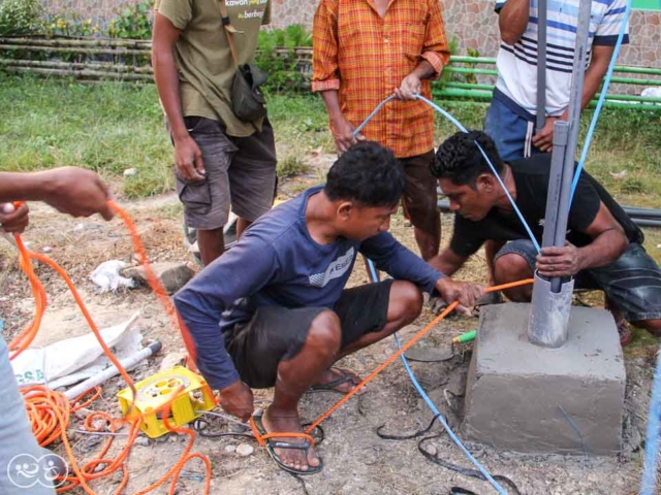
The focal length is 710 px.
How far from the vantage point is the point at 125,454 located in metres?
2.64

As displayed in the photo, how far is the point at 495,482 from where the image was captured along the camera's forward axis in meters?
2.52

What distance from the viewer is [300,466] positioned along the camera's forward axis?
2.61m

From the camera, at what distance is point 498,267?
10.4 ft

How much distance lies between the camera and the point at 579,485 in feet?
8.30

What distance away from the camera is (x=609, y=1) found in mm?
3160

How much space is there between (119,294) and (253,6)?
5.77 feet

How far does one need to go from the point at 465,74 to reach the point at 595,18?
174 inches

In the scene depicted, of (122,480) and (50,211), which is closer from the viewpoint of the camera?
(122,480)

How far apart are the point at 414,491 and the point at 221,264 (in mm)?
1051

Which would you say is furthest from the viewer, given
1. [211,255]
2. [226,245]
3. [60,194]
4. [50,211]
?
[50,211]

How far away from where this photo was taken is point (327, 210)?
98.7 inches

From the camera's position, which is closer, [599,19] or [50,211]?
[599,19]

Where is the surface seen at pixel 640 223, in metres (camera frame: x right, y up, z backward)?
(2.10, 0.16, -4.80)

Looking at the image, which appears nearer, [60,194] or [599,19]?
[60,194]

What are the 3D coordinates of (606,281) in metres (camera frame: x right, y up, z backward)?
(1.21, -0.15, -3.11)

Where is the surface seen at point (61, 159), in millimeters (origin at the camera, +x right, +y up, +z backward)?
(-2258, 741, -5949)

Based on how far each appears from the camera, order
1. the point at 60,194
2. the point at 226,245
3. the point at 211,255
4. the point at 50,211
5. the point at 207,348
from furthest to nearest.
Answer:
1. the point at 50,211
2. the point at 226,245
3. the point at 211,255
4. the point at 207,348
5. the point at 60,194

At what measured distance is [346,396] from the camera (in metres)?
2.85

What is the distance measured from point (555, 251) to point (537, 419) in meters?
0.63

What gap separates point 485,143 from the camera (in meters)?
2.91

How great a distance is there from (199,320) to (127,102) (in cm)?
583

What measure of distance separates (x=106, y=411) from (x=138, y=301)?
40.6 inches
